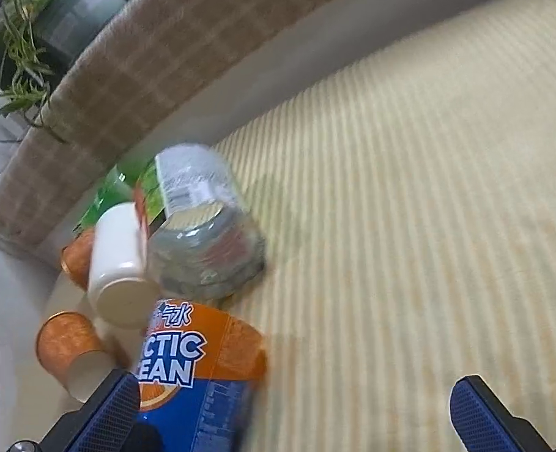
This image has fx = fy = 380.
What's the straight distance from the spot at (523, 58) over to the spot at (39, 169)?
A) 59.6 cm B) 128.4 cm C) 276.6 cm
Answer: A
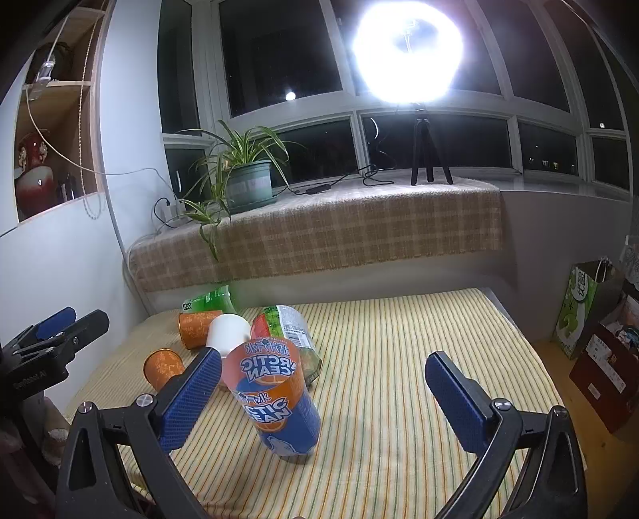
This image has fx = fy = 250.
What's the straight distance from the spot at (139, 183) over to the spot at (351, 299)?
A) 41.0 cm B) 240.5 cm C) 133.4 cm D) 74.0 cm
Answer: D
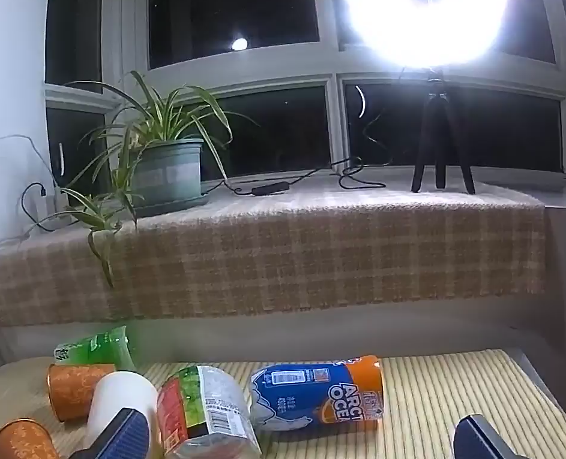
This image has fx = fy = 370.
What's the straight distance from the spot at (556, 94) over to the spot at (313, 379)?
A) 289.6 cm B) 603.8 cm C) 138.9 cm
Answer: C
